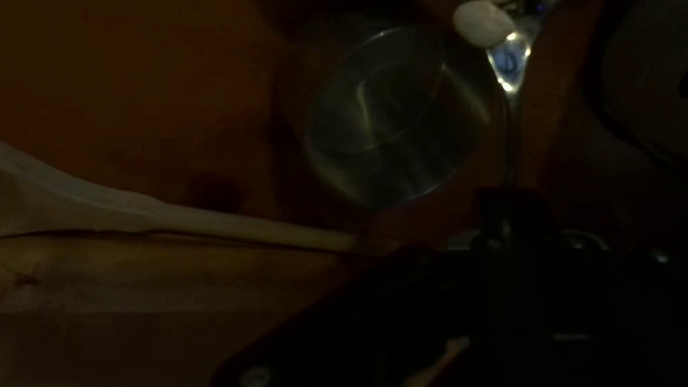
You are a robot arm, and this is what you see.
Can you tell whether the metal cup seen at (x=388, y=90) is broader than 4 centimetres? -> yep
